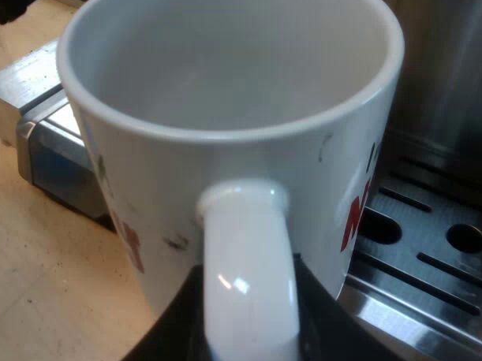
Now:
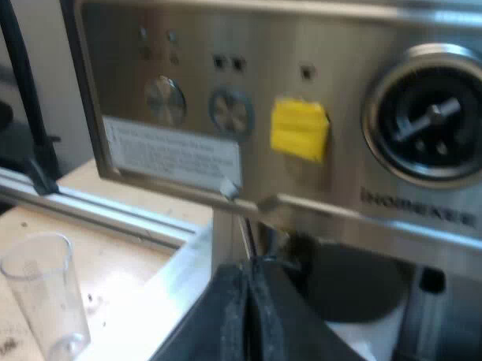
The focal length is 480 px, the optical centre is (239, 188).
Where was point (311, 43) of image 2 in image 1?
out of view
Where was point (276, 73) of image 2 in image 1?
out of view
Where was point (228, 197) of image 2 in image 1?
out of view
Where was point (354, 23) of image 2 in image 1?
out of view
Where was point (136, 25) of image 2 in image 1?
out of view
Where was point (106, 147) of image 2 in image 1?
out of view
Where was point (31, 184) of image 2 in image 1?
out of view
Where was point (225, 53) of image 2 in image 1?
out of view
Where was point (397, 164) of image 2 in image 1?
out of view
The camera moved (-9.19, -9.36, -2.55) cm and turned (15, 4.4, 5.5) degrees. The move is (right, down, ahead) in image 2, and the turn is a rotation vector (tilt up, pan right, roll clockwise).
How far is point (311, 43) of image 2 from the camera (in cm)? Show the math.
Match in image 1: out of view, so can't triangulate
Estimated depth ~ 16.6 cm
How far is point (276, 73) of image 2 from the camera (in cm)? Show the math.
Match in image 1: out of view, so can't triangulate
Estimated depth ~ 17.6 cm
